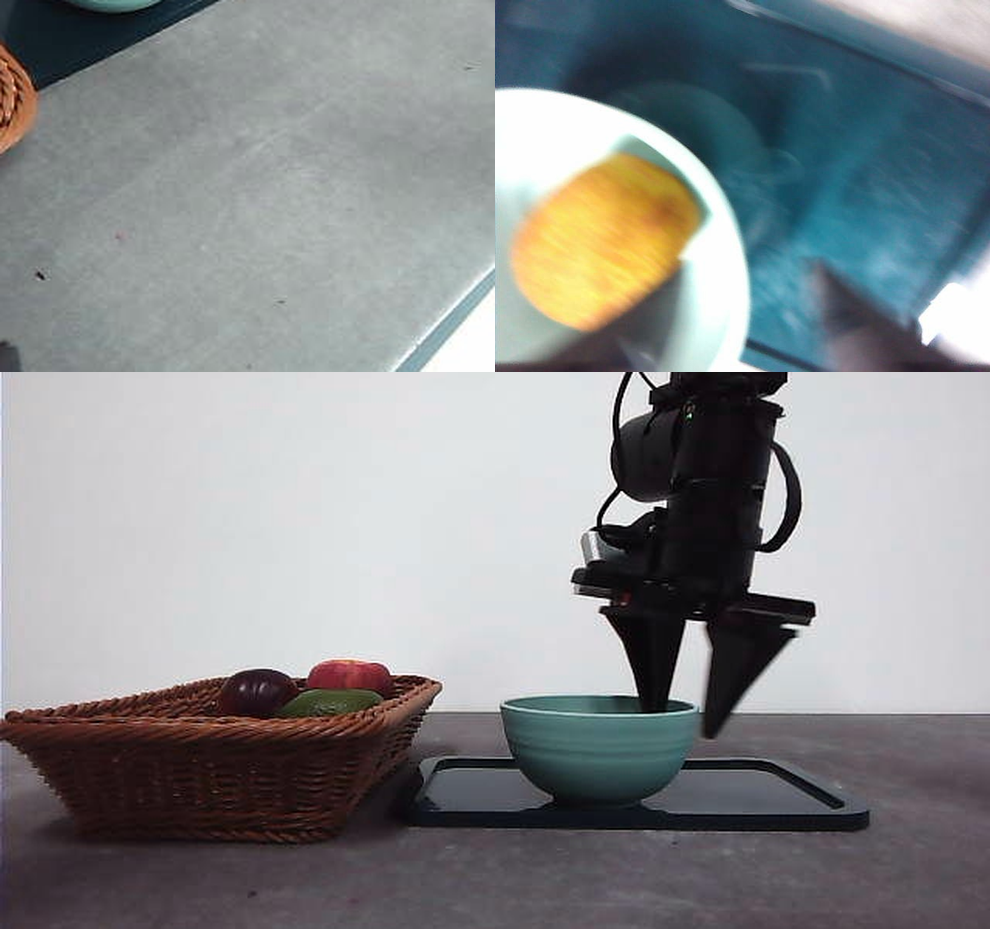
<question>quick q: point 156,62 farther from cam than point 2,103? (yes/no)</question>
<answer>Yes.</answer>
<question>distance camera point 369,332</question>
<answer>416 millimeters.</answer>
<question>how far away is point 407,309 from the camera in this shot</question>
<answer>429 millimeters.</answer>
<question>What distance is point 442,286 from the camera at?</question>
<answer>441 millimeters.</answer>
<question>please estimate depth for point 153,106</question>
<answer>474 millimeters.</answer>
<question>How far off is point 345,124 from whoever took this picture?</question>
<answer>496 millimeters.</answer>
<question>Please compute the straight-line distance between point 345,124 and point 153,106.</question>
<answer>120 millimeters.</answer>
